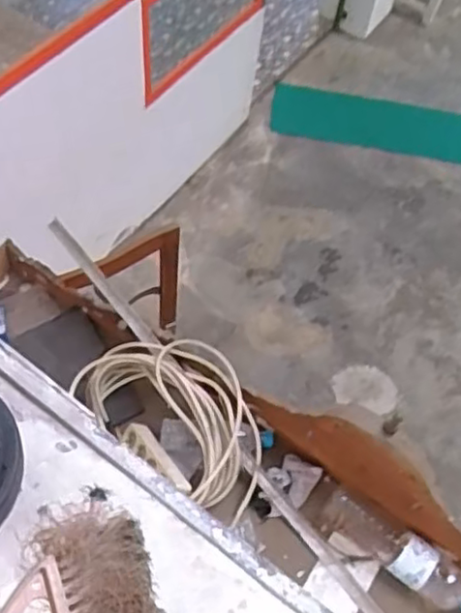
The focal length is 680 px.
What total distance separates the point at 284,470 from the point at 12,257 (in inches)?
30.44

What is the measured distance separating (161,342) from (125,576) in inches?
37.76

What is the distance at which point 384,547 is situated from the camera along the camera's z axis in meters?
1.243

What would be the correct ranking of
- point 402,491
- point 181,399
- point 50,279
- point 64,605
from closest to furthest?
point 64,605, point 402,491, point 181,399, point 50,279

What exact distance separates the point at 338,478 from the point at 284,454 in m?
0.113

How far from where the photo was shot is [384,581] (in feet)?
4.026

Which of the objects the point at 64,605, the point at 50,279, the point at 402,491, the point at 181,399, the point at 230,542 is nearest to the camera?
the point at 64,605

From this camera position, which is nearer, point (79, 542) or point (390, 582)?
point (79, 542)

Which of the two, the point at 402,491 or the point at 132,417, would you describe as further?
the point at 132,417

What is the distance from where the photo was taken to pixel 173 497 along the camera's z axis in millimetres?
629

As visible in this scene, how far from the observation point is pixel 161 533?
60.9 cm

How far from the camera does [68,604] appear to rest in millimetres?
378

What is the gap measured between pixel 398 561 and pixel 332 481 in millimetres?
183

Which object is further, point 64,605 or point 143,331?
point 143,331

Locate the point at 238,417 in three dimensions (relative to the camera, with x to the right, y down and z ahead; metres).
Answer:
(0.015, 0.207, 1.254)

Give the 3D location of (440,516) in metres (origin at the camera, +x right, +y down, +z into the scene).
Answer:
(0.351, 0.354, 1.140)

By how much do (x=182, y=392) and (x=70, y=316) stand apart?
13.68 inches

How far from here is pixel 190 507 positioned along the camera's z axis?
62.8cm

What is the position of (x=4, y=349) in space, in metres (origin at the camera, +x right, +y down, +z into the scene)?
(-0.234, 0.045, 0.693)

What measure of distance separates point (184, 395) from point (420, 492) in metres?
0.466

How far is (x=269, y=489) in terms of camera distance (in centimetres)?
126.3

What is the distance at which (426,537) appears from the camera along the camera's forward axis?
3.941 ft

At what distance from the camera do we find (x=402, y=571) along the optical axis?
117.8cm
